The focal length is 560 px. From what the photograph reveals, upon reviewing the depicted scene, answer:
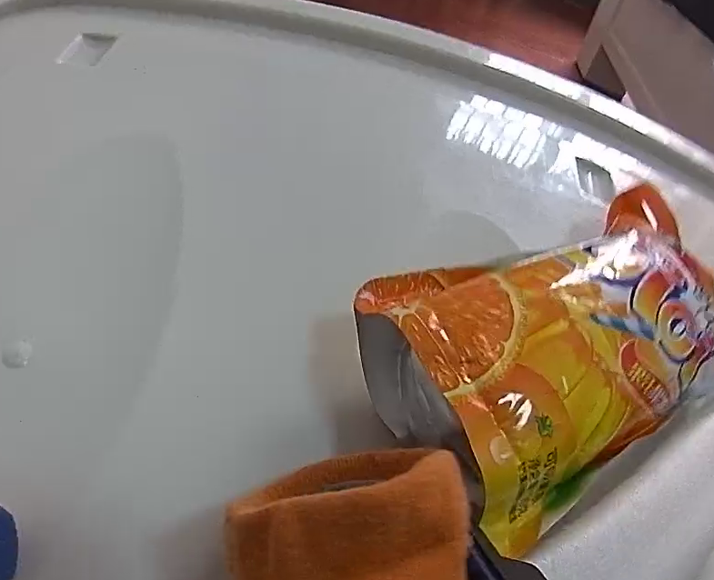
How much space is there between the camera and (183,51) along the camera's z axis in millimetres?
223

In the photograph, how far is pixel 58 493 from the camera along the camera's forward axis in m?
0.104

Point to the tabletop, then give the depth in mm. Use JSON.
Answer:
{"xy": [57, 283], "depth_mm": 138}

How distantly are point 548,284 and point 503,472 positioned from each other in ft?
0.162

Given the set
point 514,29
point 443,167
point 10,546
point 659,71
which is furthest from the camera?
point 514,29

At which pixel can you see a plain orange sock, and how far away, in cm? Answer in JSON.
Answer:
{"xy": [353, 565], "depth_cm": 7.5}

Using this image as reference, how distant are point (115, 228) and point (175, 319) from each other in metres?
0.038

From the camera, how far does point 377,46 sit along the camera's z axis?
25.4 centimetres

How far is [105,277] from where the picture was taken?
143mm

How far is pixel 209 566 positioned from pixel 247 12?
242 millimetres

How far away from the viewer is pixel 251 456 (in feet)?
0.402

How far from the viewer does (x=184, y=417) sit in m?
0.124

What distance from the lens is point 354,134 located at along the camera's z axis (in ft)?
0.683

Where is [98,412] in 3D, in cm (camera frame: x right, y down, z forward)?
(-6.0, 2.8, 11.9)

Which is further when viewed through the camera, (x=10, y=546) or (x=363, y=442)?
(x=363, y=442)

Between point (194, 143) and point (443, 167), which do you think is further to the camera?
point (443, 167)

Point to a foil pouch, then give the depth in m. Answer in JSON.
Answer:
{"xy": [558, 383], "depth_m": 0.116}

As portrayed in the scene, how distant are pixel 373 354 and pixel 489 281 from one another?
0.033 meters

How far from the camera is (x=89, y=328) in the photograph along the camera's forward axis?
13.2 centimetres

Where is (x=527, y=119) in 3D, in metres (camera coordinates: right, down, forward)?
(0.084, -0.081, 0.251)

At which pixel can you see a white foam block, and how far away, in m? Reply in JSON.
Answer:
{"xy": [667, 528], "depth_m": 0.139}
